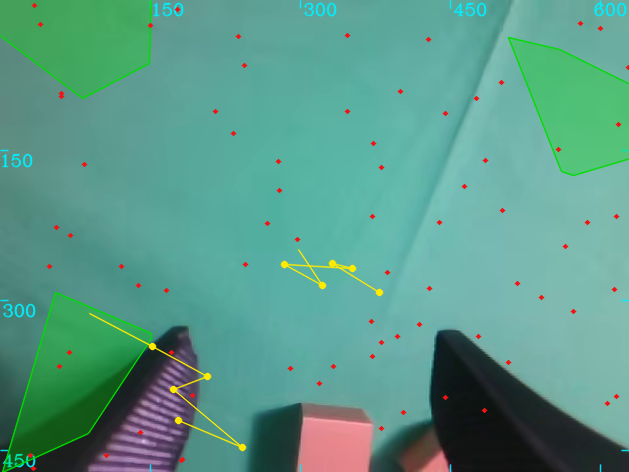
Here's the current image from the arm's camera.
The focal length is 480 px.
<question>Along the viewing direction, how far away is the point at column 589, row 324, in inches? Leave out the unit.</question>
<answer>10.6</answer>
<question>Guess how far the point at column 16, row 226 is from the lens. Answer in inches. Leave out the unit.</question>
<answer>10.6</answer>
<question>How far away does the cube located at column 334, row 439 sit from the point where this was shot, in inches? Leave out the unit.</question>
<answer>8.9</answer>
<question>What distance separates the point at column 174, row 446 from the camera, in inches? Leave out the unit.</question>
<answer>4.1</answer>
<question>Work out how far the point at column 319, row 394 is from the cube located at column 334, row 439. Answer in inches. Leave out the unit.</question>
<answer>1.3</answer>
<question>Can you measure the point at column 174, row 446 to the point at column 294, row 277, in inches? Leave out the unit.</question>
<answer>6.5</answer>
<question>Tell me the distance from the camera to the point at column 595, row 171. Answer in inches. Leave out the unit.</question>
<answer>11.3</answer>
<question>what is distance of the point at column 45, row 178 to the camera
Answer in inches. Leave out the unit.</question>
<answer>10.7</answer>
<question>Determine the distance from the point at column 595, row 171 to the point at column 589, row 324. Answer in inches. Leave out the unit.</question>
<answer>3.5</answer>
